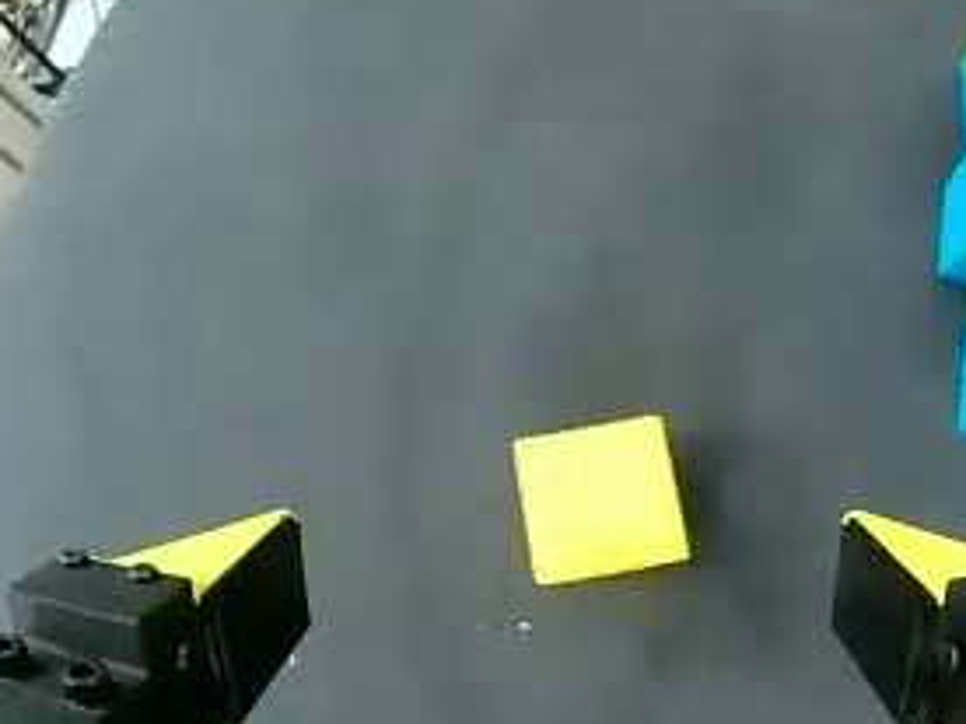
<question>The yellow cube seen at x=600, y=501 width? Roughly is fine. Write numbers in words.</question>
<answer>three centimetres</answer>
